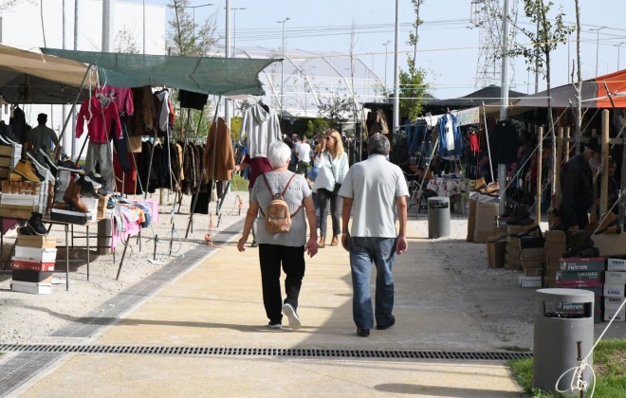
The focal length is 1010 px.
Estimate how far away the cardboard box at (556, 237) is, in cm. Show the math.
Opposite edges: (544, 236), (566, 236)
Actual span ~ 25.7 cm
Apparent span = 566 - 544 = 22 px
Depth = focal length * actual span / apparent span = 1010 * 25.7 / 22 = 1179.9 cm
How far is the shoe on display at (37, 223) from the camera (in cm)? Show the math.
Opposite edges: (33, 212), (41, 234)
Actual span ~ 26.2 cm
Apparent span = sqrt((41 - 33)**2 + (234 - 212)**2) = 23 px
Depth = focal length * actual span / apparent span = 1010 * 26.2 / 23 = 1150.5 cm
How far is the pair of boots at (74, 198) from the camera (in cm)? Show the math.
Opposite edges: (71, 179), (81, 212)
Actual span ~ 39.1 cm
Apparent span = sqrt((81 - 71)**2 + (212 - 179)**2) = 34 px
Depth = focal length * actual span / apparent span = 1010 * 39.1 / 34 = 1161.5 cm
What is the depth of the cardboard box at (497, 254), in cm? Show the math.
Opposite edges: (496, 241), (496, 268)
Actual span ~ 39.7 cm
Apparent span = 268 - 241 = 27 px
Depth = focal length * actual span / apparent span = 1010 * 39.7 / 27 = 1485.1 cm
